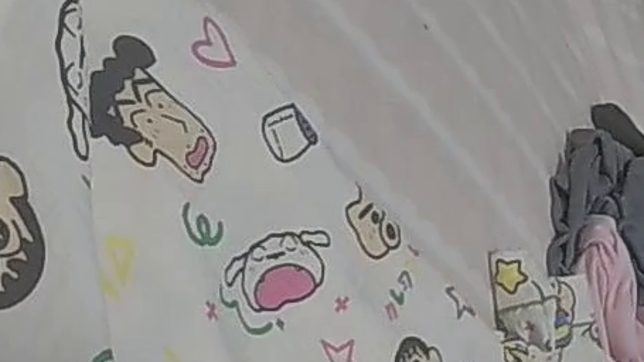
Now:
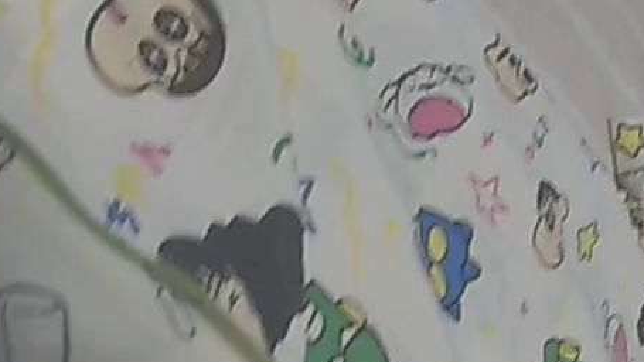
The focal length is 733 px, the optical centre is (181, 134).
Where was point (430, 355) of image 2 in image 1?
out of view
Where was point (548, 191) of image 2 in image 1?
[413, 347]
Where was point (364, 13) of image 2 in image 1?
[213, 185]
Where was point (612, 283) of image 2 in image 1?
out of view
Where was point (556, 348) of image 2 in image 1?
out of view
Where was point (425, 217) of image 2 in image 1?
out of view
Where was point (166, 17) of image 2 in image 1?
out of view
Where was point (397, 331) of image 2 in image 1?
out of view
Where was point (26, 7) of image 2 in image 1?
out of view
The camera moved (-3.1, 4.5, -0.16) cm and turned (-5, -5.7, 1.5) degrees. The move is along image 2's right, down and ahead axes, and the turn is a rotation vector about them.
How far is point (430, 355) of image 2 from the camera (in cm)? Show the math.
Same point in image 1: out of view, so can't triangulate
Depth ≈ 26.0 cm
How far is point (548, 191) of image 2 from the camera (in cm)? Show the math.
Same point in image 1: (413, 347)
Lens distortion: too large to triangulate
Depth ≈ 34.6 cm
